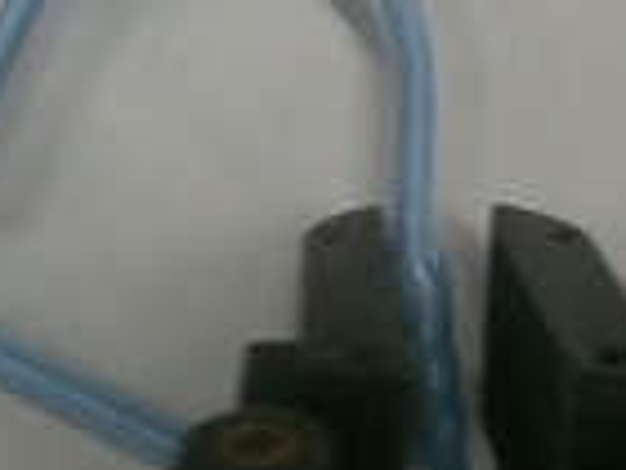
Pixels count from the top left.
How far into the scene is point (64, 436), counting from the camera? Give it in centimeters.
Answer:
11.2
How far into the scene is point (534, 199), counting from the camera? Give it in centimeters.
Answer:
11.3
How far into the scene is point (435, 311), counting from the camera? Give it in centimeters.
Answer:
9.8
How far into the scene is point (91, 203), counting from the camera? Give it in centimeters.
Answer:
11.6
